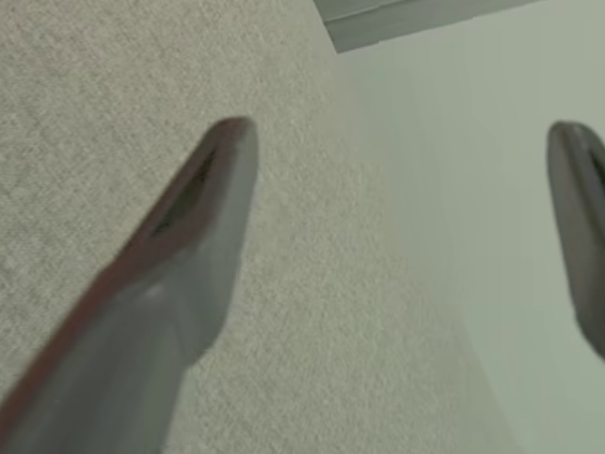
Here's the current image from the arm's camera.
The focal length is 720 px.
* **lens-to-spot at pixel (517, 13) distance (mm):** 712
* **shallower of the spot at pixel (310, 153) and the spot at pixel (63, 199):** spot at pixel (63, 199)
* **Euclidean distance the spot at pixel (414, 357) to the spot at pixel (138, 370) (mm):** 401
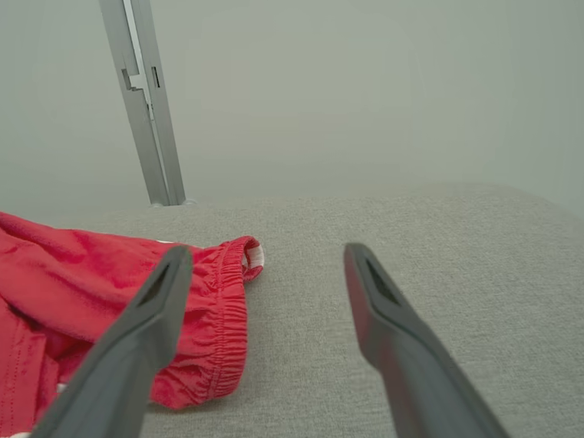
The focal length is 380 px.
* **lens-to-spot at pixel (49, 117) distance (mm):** 665
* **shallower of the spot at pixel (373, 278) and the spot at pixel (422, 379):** spot at pixel (422, 379)
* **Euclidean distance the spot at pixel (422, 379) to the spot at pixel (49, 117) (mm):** 792
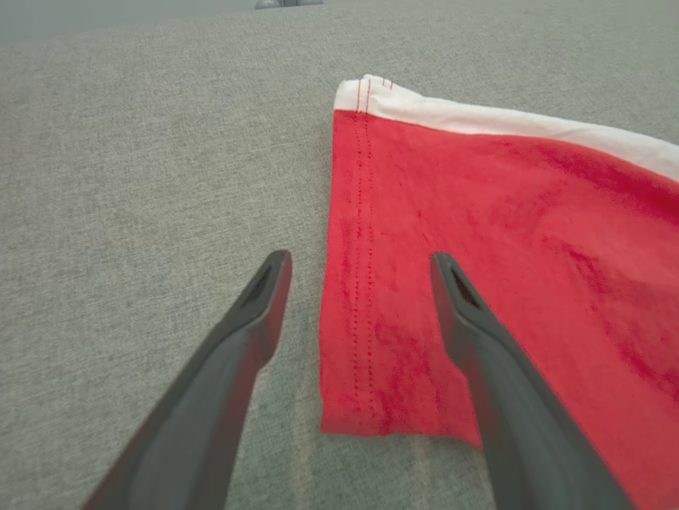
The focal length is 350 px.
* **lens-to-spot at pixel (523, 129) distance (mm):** 173
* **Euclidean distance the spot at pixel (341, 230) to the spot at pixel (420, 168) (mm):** 53
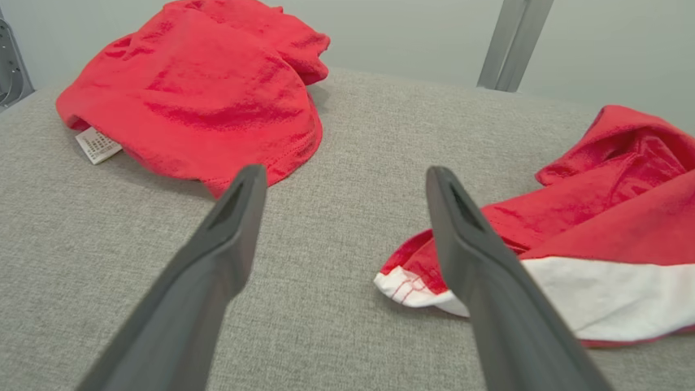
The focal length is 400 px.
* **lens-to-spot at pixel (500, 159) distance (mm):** 306
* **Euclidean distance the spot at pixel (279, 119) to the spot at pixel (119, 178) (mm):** 112
